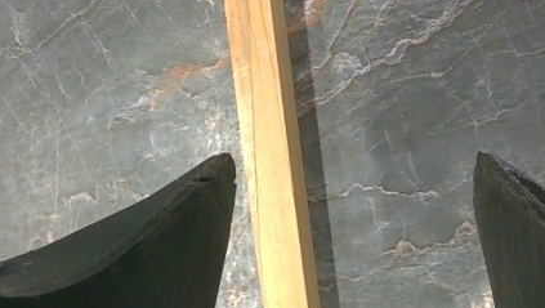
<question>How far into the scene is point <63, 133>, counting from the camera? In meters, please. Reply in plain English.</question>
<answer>In camera coordinates, point <63, 133> has a depth of 0.241 meters.</answer>
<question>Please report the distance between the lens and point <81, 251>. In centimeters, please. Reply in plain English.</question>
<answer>Relative to the camera, point <81, 251> sits at a depth of 9.0 centimeters.</answer>
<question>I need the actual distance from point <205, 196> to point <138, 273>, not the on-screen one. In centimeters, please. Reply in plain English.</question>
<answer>The distance from point <205, 196> to point <138, 273> is 3.6 centimeters.</answer>
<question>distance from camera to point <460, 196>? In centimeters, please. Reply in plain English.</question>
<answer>Point <460, 196> sits 19.2 centimeters from the camera.</answer>
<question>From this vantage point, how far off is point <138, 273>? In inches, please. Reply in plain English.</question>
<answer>Along the camera's viewing axis, point <138, 273> is 3.6 inches out.</answer>
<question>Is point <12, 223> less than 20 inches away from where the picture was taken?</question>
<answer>Yes.</answer>
